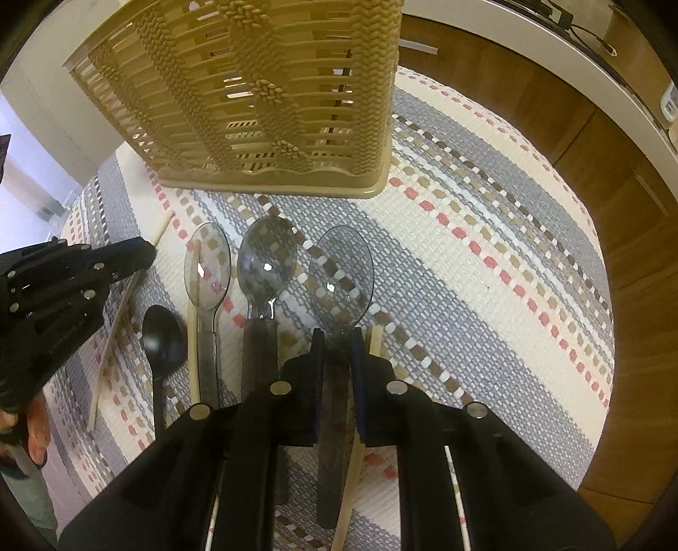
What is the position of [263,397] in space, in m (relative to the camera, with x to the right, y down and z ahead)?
(-0.023, 0.038, 0.073)

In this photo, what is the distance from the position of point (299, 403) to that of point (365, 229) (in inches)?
4.06

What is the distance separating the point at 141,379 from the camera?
0.127 meters

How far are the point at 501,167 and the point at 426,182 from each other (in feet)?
0.231

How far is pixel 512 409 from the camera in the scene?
4.31 inches

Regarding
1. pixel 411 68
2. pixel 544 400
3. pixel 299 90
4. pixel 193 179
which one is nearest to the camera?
pixel 299 90

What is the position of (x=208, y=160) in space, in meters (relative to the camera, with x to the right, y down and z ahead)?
(-0.080, -0.071, 0.136)

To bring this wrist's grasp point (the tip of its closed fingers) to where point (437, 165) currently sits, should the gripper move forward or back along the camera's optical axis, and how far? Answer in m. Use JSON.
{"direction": "forward", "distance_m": 0.031}

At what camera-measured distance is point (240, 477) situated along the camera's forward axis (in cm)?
4.3

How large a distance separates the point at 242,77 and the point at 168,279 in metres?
0.130

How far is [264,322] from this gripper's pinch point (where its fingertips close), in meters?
0.041

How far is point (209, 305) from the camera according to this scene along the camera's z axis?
139mm

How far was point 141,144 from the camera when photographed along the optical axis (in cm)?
12.2

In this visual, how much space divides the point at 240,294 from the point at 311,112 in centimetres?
10.2

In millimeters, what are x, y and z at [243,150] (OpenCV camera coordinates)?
(-52, -69, 125)

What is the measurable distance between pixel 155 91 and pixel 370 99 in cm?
10.4

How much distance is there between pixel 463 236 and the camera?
5.61 inches

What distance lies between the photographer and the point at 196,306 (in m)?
0.139

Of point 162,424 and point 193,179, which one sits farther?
point 193,179

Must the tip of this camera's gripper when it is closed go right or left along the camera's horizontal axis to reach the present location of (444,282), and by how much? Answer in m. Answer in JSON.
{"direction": "right", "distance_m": 0.057}

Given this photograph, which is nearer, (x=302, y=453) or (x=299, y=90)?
(x=299, y=90)

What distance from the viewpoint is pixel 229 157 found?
0.131 m

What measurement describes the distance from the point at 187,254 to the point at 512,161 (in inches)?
9.83

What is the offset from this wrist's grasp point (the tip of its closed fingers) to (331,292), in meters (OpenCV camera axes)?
(-0.005, -0.028, 0.009)

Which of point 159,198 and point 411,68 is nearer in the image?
point 159,198

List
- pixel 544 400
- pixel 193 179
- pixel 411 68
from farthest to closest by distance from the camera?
pixel 411 68 > pixel 193 179 > pixel 544 400

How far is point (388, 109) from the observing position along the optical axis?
9.8 centimetres
